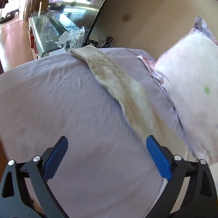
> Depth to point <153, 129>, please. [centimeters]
23 cm
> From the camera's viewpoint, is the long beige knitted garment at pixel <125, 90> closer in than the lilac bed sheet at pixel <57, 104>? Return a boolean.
false
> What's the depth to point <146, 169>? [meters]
0.19 m
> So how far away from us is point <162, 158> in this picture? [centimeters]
8 cm
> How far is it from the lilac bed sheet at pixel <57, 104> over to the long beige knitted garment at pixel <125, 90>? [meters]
0.15 m
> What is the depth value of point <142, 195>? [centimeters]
16 cm
